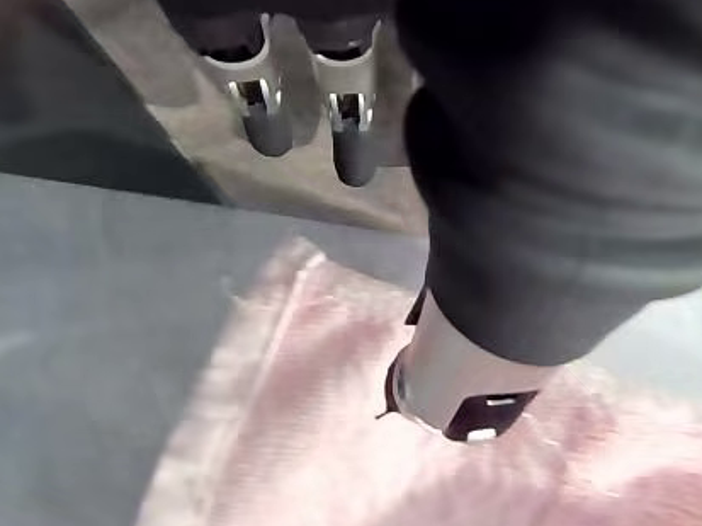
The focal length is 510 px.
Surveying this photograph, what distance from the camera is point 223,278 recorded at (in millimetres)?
201

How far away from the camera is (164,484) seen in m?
0.163

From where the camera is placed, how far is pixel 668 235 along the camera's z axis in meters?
0.059

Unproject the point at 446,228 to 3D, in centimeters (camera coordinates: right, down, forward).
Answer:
(1.4, -0.5, 7.2)

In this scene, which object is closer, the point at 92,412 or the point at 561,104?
the point at 561,104

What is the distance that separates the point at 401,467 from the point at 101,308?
0.131 meters

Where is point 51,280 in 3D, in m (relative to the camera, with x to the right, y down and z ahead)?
(-0.118, 0.007, 0.223)

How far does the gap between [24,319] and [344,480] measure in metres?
0.145

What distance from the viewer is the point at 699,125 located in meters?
0.048

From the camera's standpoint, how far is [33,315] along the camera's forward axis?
0.217 meters

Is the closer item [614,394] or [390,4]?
[390,4]

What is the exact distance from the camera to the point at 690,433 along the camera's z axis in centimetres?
13.6

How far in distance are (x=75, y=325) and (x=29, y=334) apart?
19 millimetres

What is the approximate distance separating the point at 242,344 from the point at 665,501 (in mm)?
137

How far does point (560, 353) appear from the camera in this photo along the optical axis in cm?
7.7

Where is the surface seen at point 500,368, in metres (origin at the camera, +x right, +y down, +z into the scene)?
(0.025, 0.018, 0.084)

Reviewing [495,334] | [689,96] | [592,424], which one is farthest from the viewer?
[592,424]

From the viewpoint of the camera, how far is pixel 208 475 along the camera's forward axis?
16.2cm

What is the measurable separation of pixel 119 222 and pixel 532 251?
0.663 feet

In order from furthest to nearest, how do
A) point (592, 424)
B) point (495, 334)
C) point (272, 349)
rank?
point (272, 349) → point (592, 424) → point (495, 334)

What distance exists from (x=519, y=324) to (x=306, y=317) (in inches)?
4.56

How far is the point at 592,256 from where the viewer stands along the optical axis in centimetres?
6.2

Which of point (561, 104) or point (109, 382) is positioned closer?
point (561, 104)
